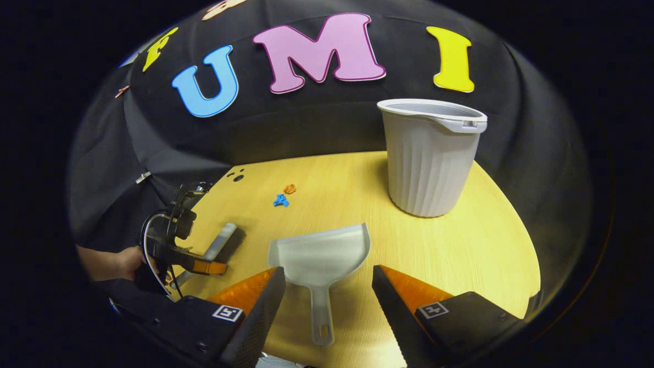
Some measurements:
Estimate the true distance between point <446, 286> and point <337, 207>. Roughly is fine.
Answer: About 34 cm.
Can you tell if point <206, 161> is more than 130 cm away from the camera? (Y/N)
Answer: N.
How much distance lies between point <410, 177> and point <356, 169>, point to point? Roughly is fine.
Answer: About 29 cm.
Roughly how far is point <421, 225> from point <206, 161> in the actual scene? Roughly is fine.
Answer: About 96 cm.
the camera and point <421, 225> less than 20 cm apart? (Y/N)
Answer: N.
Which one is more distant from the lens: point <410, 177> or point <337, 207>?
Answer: Point <337, 207>.
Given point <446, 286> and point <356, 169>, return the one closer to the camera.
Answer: Point <446, 286>.
